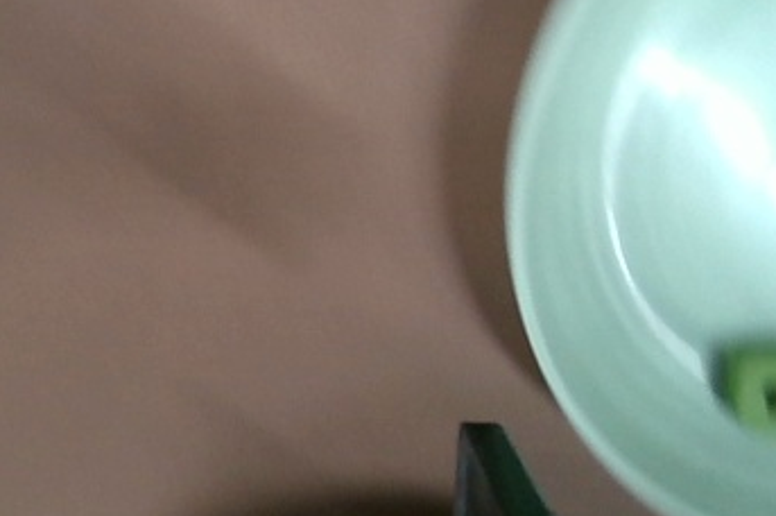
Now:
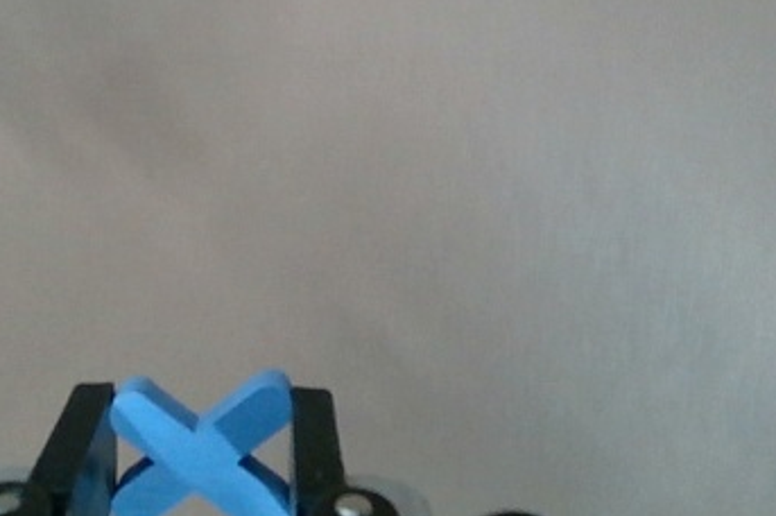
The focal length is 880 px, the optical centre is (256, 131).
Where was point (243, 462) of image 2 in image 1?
moved
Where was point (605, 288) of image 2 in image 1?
out of view
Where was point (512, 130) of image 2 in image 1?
out of view
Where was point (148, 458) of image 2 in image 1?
moved
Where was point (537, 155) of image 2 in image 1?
out of view
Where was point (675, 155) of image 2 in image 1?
out of view
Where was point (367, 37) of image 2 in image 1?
out of view
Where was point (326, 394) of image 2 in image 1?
on the gripper
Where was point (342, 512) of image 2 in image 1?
on the gripper
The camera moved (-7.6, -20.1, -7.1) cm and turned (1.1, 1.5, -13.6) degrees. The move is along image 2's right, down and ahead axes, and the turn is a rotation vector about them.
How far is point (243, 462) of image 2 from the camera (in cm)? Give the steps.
Same point in image 1: it moved, so can't triangulate
Depth ≈ 15.5 cm
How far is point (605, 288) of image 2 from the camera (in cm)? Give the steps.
Same point in image 1: out of view, so can't triangulate
Depth ≈ 25.0 cm
